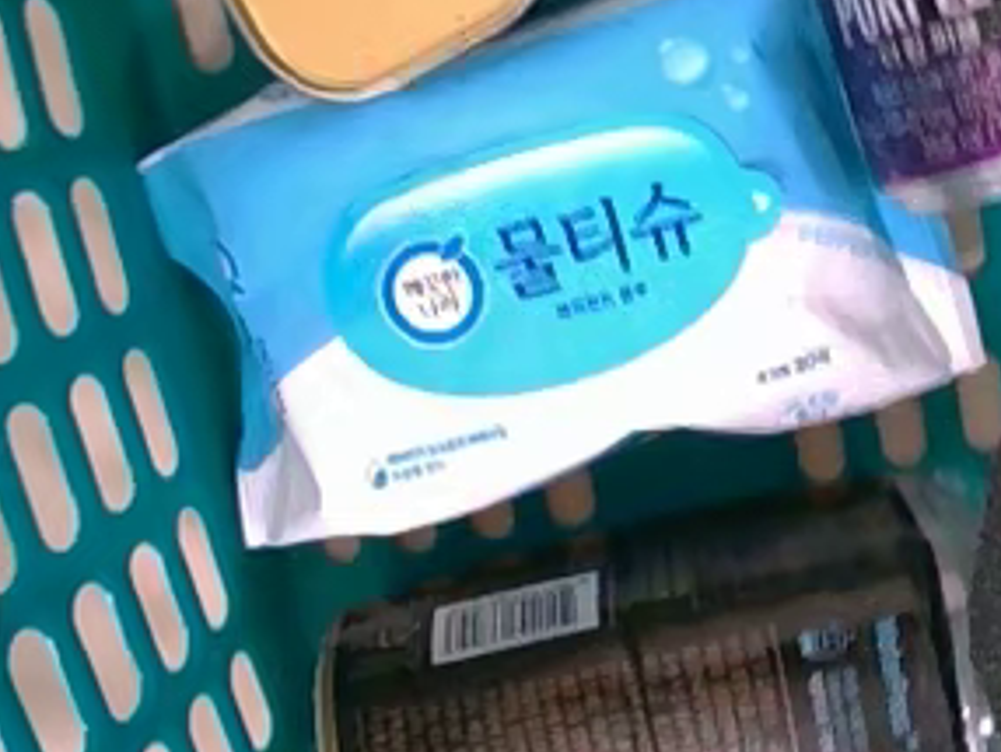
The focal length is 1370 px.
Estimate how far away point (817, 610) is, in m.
0.24
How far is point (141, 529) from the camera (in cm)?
25.7
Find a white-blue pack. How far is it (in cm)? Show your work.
Pixel: (603, 232)
Endpoints: (501, 46), (615, 446)
Size in the image = sqrt((615 - 501)**2 + (446 - 46)**2) = 416 px
Actual size ~ 7.5 cm
Distance = focal length * actual size / size in the image = 1370 * 7.5 / 416 = 24.7 cm
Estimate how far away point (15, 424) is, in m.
0.23
